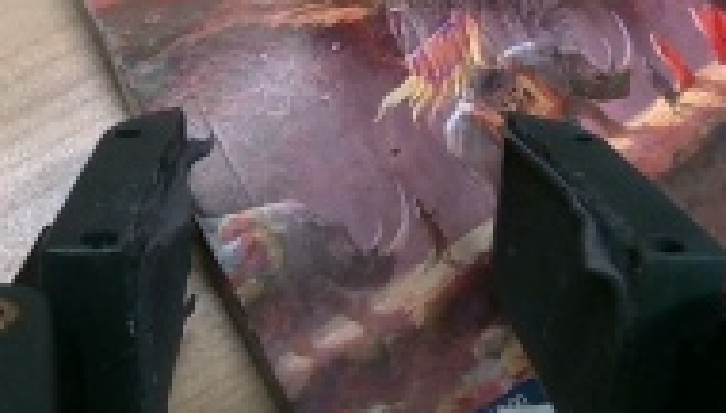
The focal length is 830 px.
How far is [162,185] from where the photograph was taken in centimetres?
8.2

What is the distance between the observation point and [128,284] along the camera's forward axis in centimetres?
7.0

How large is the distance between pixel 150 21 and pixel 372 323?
46 mm

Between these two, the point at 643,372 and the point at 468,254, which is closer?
the point at 643,372

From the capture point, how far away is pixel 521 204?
0.091 metres

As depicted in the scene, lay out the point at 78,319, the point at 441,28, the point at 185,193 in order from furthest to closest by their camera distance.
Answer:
the point at 441,28 → the point at 185,193 → the point at 78,319

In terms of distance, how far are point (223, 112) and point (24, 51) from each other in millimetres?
38

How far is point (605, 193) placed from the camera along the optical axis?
0.268 ft

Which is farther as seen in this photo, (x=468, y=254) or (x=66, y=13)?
(x=66, y=13)

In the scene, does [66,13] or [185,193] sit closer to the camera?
[185,193]

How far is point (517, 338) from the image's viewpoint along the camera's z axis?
9.3cm

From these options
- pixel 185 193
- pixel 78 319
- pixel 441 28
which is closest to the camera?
pixel 78 319

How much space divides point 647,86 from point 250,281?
6.2 centimetres

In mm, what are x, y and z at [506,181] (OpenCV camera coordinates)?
(16, -3, 95)

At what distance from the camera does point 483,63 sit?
0.364 feet

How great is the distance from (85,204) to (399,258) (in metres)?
0.037

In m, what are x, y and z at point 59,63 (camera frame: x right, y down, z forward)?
(-0.044, -0.021, 0.115)

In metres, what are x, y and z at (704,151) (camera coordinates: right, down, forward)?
(0.044, -0.008, 0.114)

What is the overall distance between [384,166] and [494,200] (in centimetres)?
1.4

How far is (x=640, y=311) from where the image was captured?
7.3cm

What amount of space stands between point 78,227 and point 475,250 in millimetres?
47

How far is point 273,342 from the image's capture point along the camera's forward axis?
3.82 inches

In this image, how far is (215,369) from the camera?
105mm
